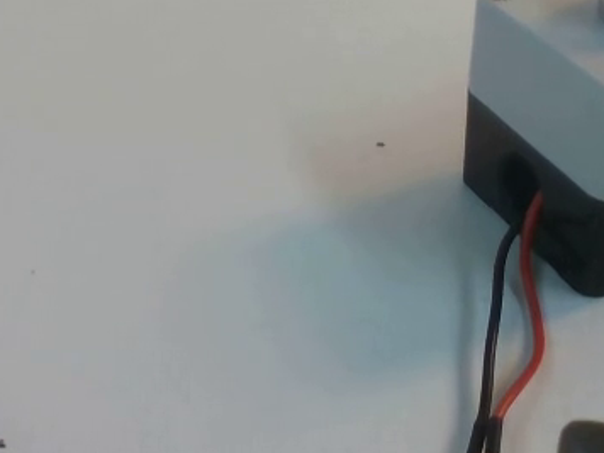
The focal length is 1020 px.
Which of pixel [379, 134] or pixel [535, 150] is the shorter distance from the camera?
Pixel [535, 150] is in front.
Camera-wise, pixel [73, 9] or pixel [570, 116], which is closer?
Looks like pixel [570, 116].
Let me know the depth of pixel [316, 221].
Roughly 0.342 m from the viewpoint.
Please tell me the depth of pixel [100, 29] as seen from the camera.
0.452 m from the camera.
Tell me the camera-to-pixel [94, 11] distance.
0.466 m, roughly.
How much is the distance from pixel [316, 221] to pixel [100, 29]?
Straight line: 0.167 m.
